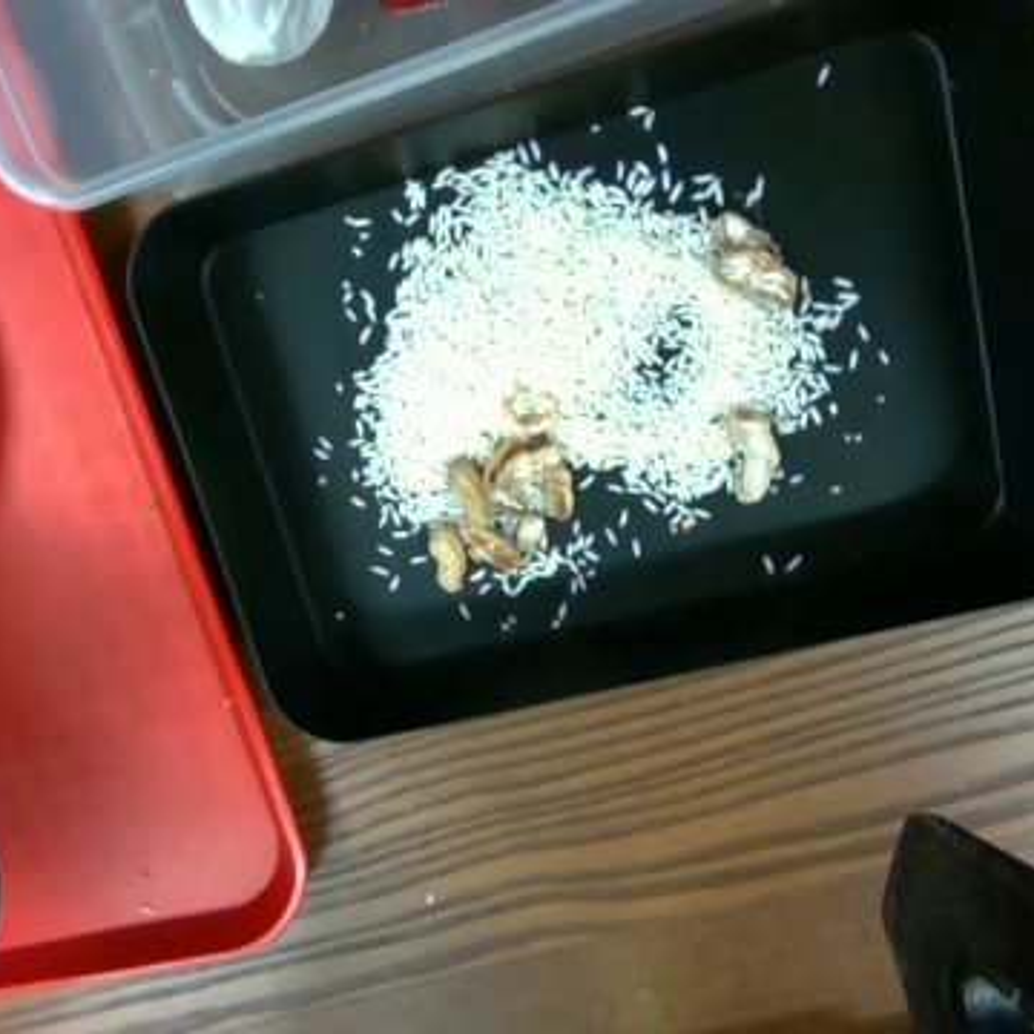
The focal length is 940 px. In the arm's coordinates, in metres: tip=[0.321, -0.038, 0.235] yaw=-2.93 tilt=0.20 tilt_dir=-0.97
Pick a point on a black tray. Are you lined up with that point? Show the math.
Black tray: at (903, 153)
Going straight down, the gripper lands at: (495, 448)
Offset right in the image ≈ 0.126 m
Offset up in the image ≈ 0.097 m
Image right, in the arm's axes = (cos(yaw), sin(yaw)) = (cos(-2.93), sin(-2.93)) = (-0.978, -0.210)
Image up, in the arm's axes = (-sin(yaw), cos(yaw)) = (0.210, -0.978)
Move = offset right · image right + offset up · image up = 0.126 · (-0.978, -0.210) + 0.097 · (0.210, -0.978) = (-0.103, -0.121) m
Goal = tip + move = (0.321, -0.038) + (-0.103, -0.121) = (0.218, -0.159) m
Length of the move = √((-0.103)² + (-0.121)²) = 0.159 m
Lined up (within 0.02 m)? 0.159 ≥ 0.02, so no
